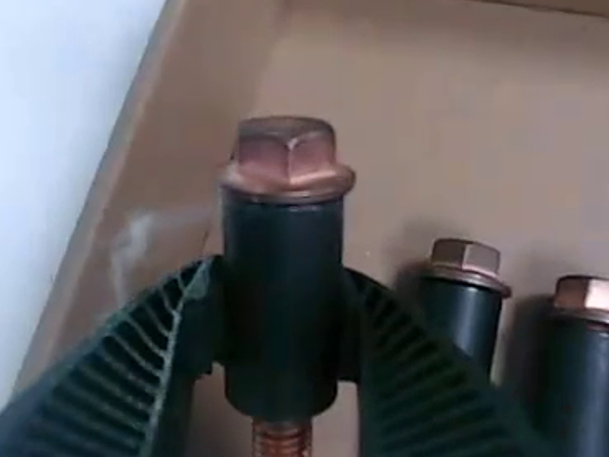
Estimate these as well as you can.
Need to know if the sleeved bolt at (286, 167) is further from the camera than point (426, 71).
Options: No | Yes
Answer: No
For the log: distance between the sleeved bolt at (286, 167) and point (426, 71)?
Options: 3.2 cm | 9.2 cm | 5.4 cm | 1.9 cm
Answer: 9.2 cm
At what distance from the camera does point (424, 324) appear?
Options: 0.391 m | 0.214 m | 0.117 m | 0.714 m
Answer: 0.117 m
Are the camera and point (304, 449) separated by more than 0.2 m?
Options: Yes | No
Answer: No
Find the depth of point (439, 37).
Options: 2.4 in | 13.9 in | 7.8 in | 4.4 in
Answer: 7.8 in
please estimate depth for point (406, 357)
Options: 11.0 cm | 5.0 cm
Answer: 11.0 cm
